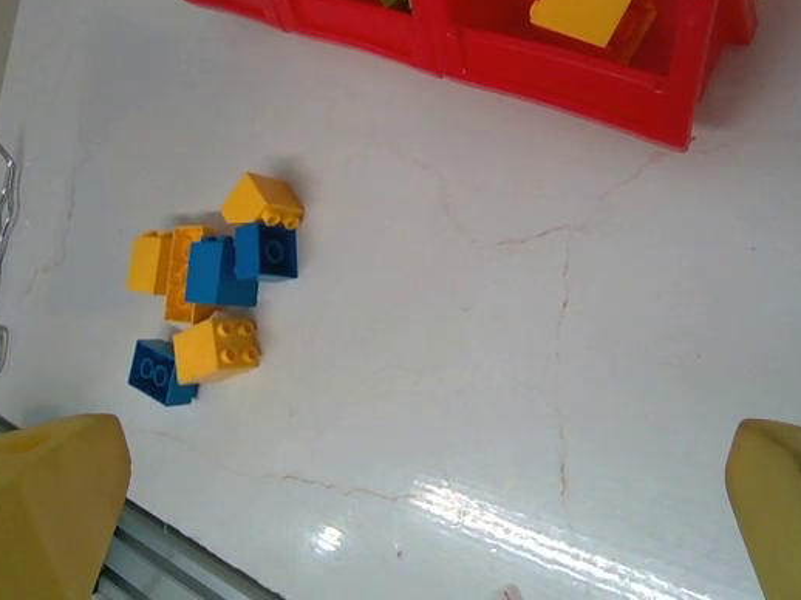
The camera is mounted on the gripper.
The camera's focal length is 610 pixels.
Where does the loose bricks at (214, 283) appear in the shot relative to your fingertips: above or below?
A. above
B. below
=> A
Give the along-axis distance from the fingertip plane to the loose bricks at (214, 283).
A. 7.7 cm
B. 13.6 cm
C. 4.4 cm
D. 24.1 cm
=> D
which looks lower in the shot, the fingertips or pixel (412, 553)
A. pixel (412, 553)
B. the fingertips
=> A
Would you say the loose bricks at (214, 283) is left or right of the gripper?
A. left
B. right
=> A
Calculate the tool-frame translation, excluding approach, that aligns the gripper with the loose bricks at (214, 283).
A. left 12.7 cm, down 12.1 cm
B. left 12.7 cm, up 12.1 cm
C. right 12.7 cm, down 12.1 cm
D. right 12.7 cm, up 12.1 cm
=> A
